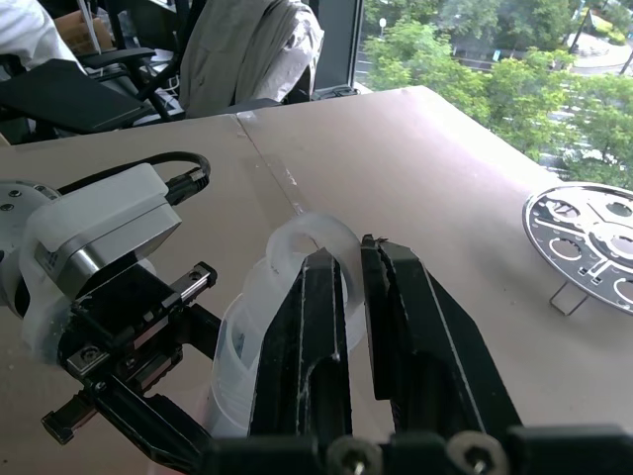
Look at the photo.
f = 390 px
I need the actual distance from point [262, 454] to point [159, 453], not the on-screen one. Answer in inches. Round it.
5 inches

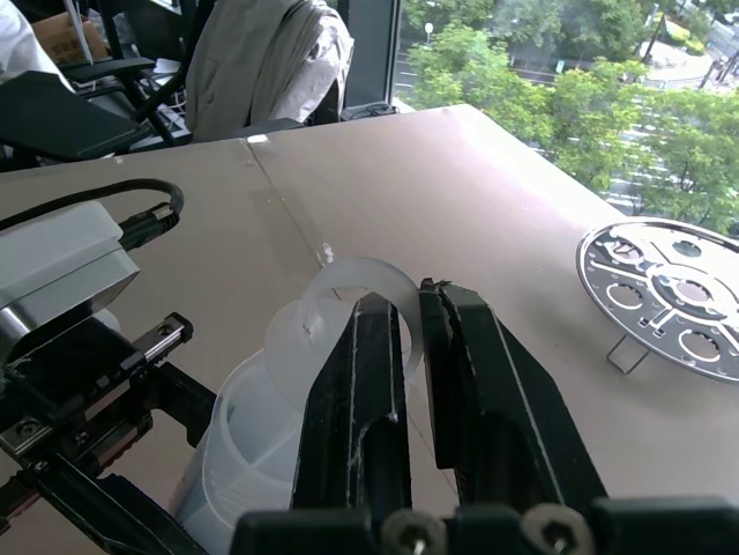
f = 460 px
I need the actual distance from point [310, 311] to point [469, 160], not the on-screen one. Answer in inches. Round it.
25 inches

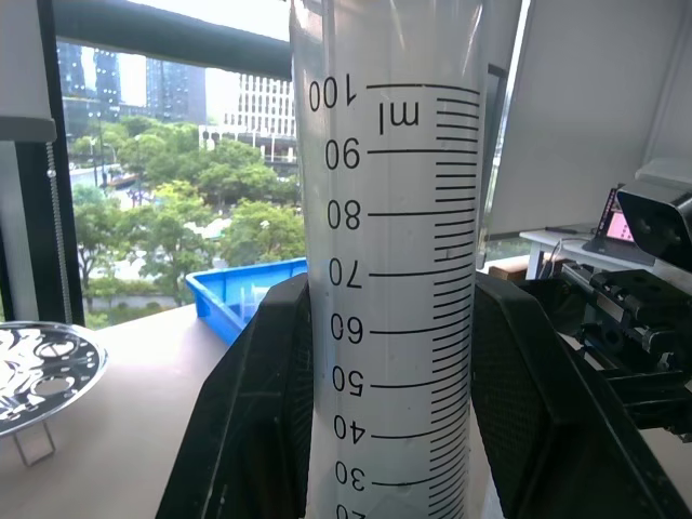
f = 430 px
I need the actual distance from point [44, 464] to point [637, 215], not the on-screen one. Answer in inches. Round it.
16 inches

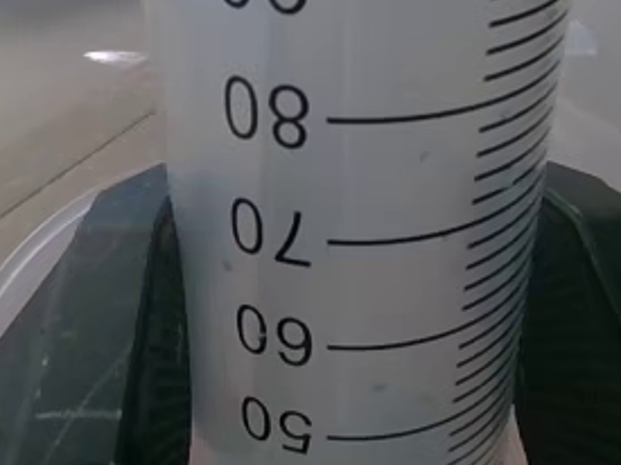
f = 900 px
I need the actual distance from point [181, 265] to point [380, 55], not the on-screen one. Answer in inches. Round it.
1 inch

